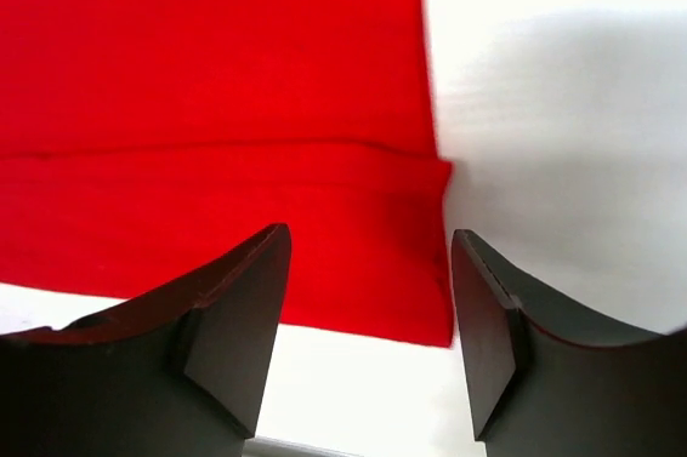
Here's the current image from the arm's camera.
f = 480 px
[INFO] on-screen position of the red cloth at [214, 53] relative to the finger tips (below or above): above
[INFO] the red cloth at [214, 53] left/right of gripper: left
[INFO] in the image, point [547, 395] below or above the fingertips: below
